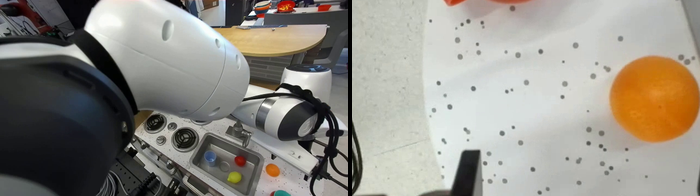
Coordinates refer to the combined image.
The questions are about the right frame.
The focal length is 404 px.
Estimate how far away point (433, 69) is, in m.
0.246
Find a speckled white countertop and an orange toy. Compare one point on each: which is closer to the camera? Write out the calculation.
Speckled white countertop: pixel (530, 112), depth ≈ 24.1 cm
Orange toy: pixel (654, 98), depth ≈ 18.3 cm
Comparison: 18.3 < 24.1
Answer: orange toy
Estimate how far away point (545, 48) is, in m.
0.230
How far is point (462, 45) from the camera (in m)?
0.239
